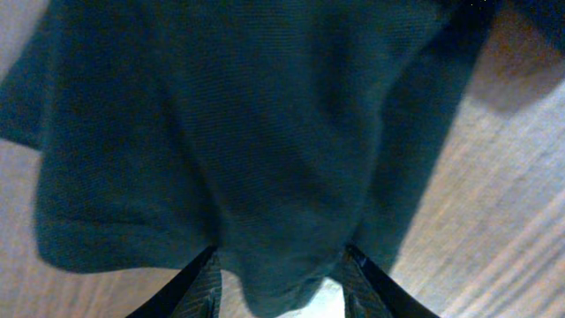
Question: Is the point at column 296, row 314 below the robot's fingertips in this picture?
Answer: yes

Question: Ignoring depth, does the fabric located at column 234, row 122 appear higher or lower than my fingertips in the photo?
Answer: higher

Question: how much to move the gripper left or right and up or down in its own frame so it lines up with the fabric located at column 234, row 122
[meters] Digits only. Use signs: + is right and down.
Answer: [-0.016, -0.040]

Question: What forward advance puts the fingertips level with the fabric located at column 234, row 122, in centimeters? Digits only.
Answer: 2.3

